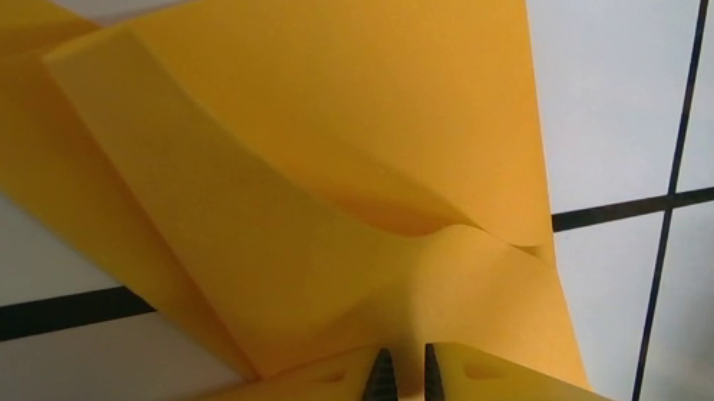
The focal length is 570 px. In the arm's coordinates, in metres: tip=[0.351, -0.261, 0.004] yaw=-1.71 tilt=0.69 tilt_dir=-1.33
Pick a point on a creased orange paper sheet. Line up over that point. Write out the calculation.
Creased orange paper sheet: pixel (300, 156)
Where the gripper would land: (403, 367)
Gap right in the picture ≈ -0.017 m
Gap up in the picture ≈ 0.037 m
Picture right, in the arm's axes = (cos(yaw), sin(yaw)) = (cos(-1.71), sin(-1.71)) = (-0.139, -0.990)
Picture up, in the arm's axes = (-sin(yaw), cos(yaw)) = (0.990, -0.139)
Move = gap right * picture right + gap up * picture up = -0.017 * (-0.139, -0.990) + 0.037 * (0.990, -0.139) = (0.039, 0.012) m
New position = tip + move = (0.351, -0.261) + (0.039, 0.012) = (0.390, -0.249) m
Length of the move = sqrt(0.039^2 + 0.012^2) = 0.041 m
Lined up before the move (within 0.02 m)? 0.041 >= 0.02, so no
